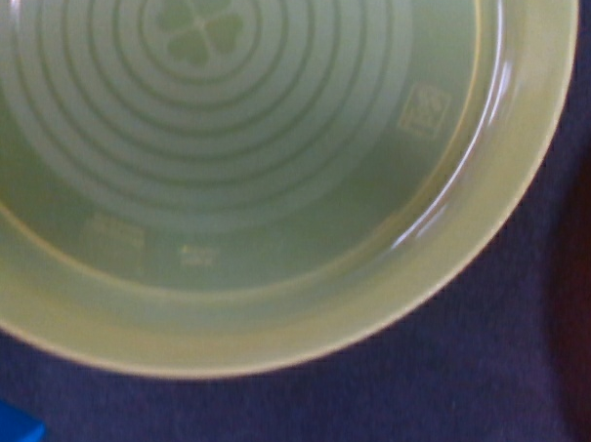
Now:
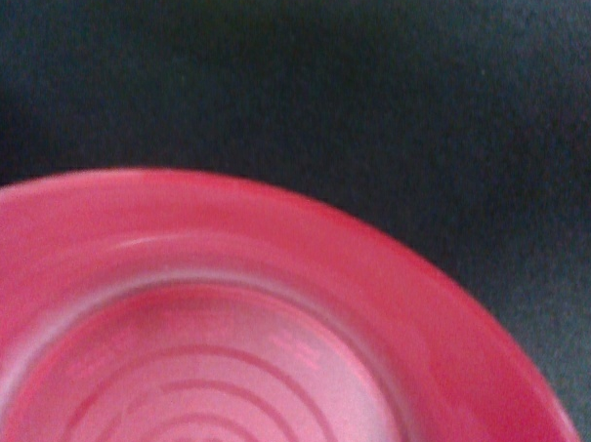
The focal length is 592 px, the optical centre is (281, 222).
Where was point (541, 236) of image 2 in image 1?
out of view
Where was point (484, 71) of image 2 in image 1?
[454, 404]
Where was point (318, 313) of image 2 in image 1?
out of view
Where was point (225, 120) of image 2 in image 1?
out of view
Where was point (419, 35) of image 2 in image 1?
[402, 383]
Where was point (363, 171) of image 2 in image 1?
out of view
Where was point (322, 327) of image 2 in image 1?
out of view
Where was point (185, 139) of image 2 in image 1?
out of view
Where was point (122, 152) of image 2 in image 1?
out of view
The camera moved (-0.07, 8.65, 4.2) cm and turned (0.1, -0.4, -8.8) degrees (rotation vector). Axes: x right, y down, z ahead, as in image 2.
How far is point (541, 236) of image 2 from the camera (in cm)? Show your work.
Same point in image 1: out of view, so can't triangulate
Depth: about 11.9 cm
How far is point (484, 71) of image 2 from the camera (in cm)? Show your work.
Same point in image 1: (454, 404)
Lens distortion: small
With the camera's turn undone = (454, 404) rotated by (-0.1, 0.4, 8.8) degrees = (429, 430)
Parallax in y = 430 - 71 = 359 px
Pixels from centre = 430 - 222 = 208 px
Depth = (focal length * move down - pixels from centre * move ahead) / parallax = (592 * 8.65 - 208 * 4.2) / 359 = (5120.8 - 873.6) / 359 = 4247.2 / 359 = 11.8 cm
